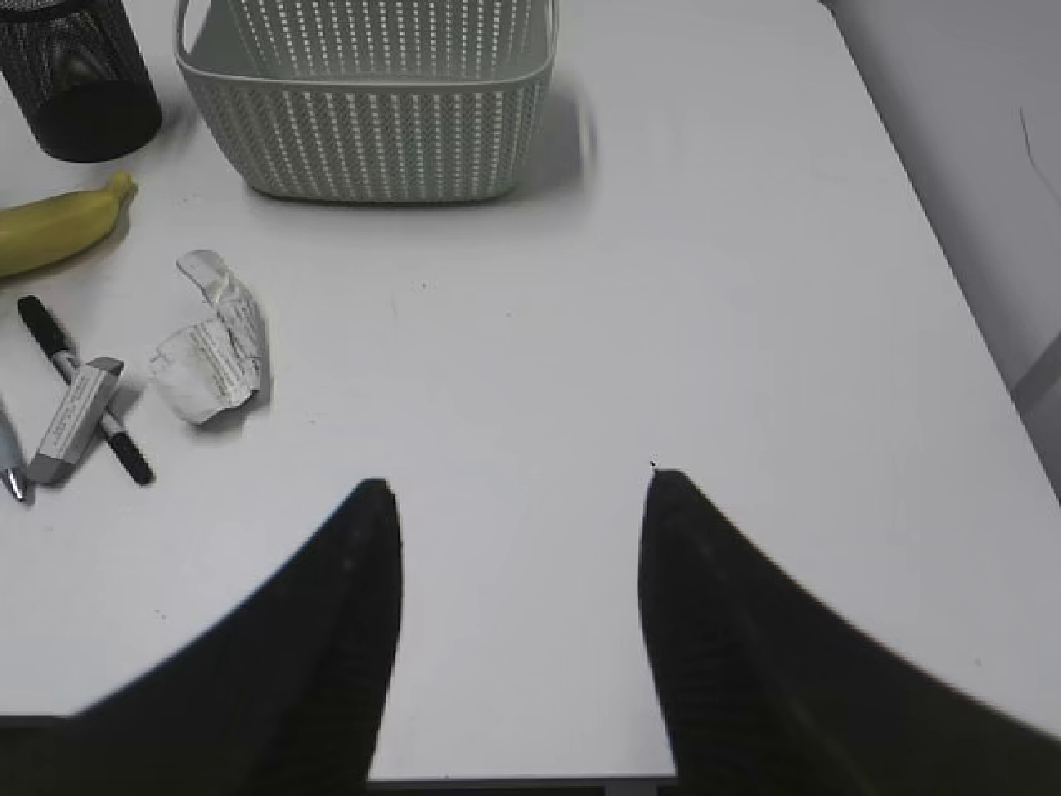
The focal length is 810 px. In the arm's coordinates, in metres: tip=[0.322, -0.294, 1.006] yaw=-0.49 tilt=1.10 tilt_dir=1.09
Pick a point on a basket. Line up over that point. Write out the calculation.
Basket: pixel (334, 100)
Where the gripper would land: below the image
Error right in the image ≈ -0.092 m
Error up in the image ≈ 0.313 m
Image right, in the arm's axes = (cos(yaw), sin(yaw)) = (cos(-0.49), sin(-0.49)) = (0.882, -0.471)
Image up, in the arm's axes = (-sin(yaw), cos(yaw)) = (0.471, 0.882)
Move = error right × image right + error up × image up = -0.092 × (0.882, -0.471) + 0.313 × (0.471, 0.882) = (0.066, 0.319) m
Target = tip + move = (0.322, -0.294) + (0.066, 0.319) = (0.388, 0.025) m
Length of the move = √(0.066² + 0.319²) = 0.326 m
Lined up before the move (within 0.02 m)? 0.326 ≥ 0.02, so no
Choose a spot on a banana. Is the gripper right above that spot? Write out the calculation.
Banana: pixel (45, 231)
Where the gripper would land: below the image
Error right in the image ≈ -0.250 m
Error up in the image ≈ 0.279 m
Image right, in the arm's axes = (cos(yaw), sin(yaw)) = (cos(-0.49), sin(-0.49)) = (0.882, -0.471)
Image up, in the arm's axes = (-sin(yaw), cos(yaw)) = (0.471, 0.882)
Move = error right × image right + error up × image up = -0.250 × (0.882, -0.471) + 0.279 × (0.471, 0.882) = (-0.089, 0.364) m
Target = tip + move = (0.322, -0.294) + (-0.089, 0.364) = (0.233, 0.070) m
Length of the move = √((-0.089)² + 0.364²) = 0.375 m
Lined up (within 0.02 m)? 0.375 ≥ 0.02, so no
